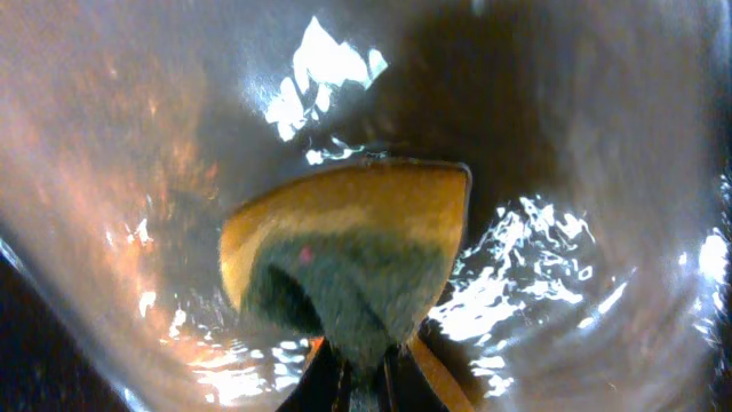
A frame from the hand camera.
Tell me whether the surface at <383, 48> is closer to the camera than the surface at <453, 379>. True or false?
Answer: True.
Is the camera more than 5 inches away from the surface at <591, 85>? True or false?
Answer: False.
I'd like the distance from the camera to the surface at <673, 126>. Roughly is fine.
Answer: 3 inches.
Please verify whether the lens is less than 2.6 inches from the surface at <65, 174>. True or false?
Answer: False.
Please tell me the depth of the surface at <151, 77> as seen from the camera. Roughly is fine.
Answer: 3 inches.
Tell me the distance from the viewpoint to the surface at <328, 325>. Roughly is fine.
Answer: 3 inches.
